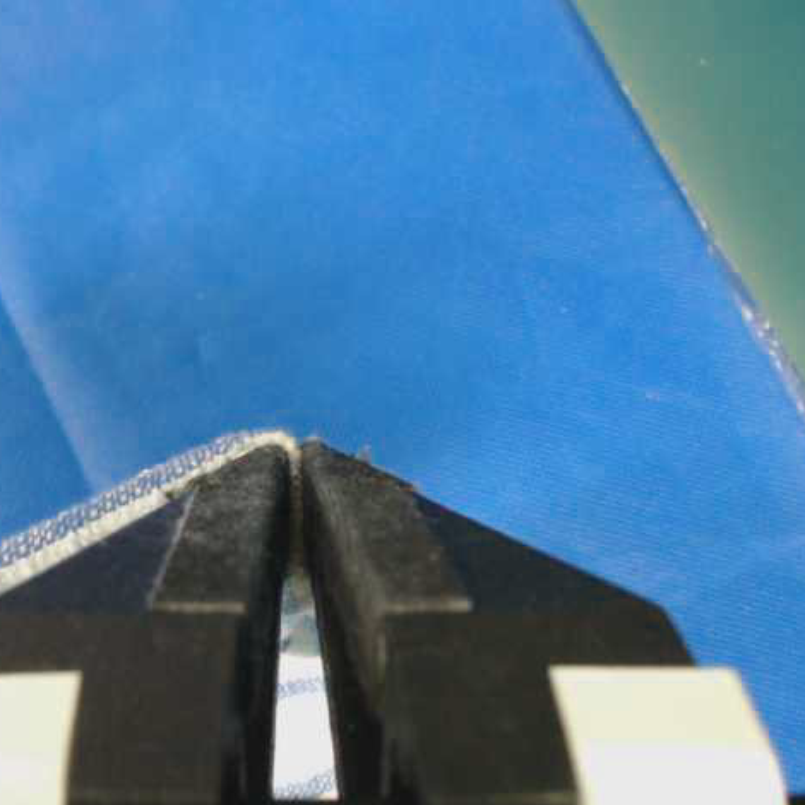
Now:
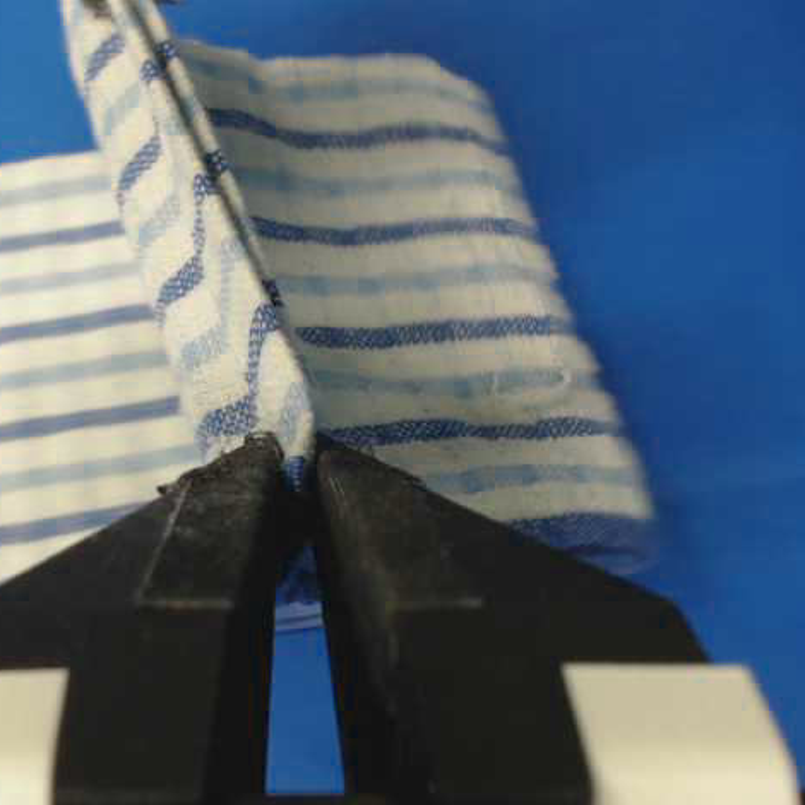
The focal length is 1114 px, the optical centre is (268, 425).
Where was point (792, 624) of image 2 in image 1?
out of view
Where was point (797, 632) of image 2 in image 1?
out of view
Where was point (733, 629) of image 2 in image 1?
out of view
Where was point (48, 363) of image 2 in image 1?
out of view
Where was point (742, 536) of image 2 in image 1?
out of view
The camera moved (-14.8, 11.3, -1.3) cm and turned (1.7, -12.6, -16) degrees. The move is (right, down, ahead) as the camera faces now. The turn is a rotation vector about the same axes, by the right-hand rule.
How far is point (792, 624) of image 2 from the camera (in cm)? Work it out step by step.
In image 1: out of view, so can't triangulate
Estimated depth ≈ 24.9 cm
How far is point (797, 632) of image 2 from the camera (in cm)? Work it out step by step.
In image 1: out of view, so can't triangulate
Estimated depth ≈ 24.9 cm
